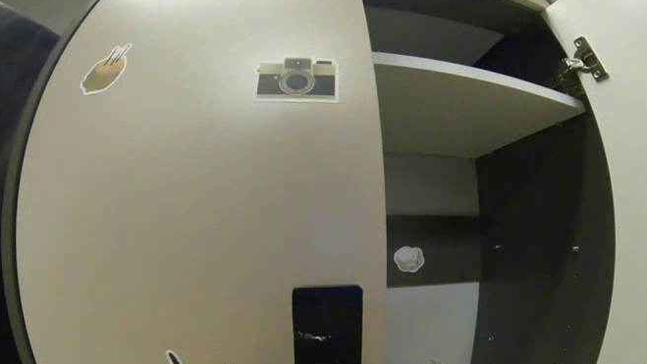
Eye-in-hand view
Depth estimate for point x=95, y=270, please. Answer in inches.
About 5.7 in.

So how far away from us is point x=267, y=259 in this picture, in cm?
About 15.8 cm.

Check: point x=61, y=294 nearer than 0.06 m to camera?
No.

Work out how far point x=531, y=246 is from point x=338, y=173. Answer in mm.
About 327 mm.

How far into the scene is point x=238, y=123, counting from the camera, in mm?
About 173 mm.

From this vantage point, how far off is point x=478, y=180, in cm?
About 47.6 cm.

